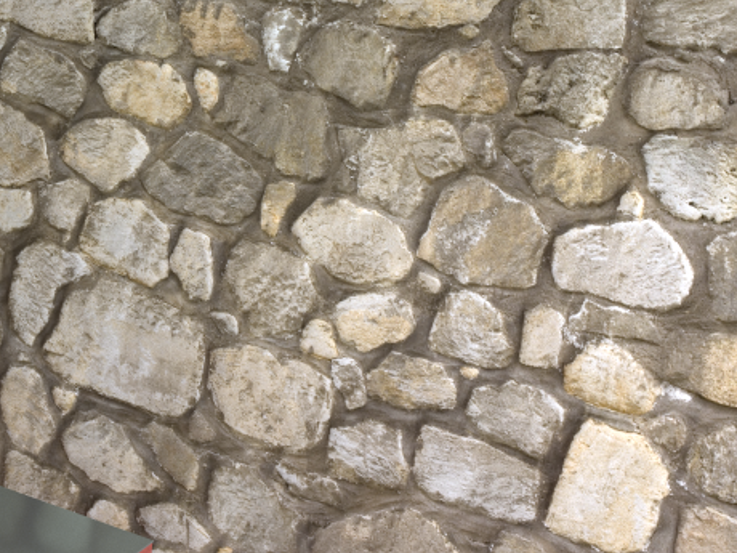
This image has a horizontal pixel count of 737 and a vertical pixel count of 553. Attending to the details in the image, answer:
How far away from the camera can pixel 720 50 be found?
2.01 m

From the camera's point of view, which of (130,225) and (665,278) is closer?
(665,278)

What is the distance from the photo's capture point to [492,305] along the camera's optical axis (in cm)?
225

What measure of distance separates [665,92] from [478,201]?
1.13 feet

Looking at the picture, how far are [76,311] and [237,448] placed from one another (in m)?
0.39

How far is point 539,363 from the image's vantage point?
2250mm

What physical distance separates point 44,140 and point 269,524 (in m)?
0.79

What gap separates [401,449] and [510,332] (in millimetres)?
292

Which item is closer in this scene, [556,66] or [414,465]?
[556,66]

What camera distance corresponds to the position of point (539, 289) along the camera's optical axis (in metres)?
2.22

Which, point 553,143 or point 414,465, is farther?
point 414,465

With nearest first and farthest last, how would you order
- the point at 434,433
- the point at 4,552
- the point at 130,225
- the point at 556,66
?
the point at 4,552, the point at 556,66, the point at 434,433, the point at 130,225

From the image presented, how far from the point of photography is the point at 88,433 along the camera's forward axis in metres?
2.66

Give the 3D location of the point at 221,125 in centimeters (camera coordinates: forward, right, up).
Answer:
(239, -25, 25)

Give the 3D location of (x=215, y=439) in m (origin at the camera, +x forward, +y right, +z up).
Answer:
(2.55, -0.27, -0.28)

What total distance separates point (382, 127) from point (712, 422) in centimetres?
68

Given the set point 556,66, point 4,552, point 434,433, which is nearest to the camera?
point 4,552

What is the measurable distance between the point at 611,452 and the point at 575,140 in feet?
1.60

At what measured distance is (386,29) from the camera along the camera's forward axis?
222 centimetres

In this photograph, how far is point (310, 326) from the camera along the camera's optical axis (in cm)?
240

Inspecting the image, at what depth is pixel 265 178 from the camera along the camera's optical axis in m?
2.37

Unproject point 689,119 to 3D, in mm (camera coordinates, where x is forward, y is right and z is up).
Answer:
(2044, 467, 228)

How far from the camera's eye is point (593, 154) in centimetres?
212
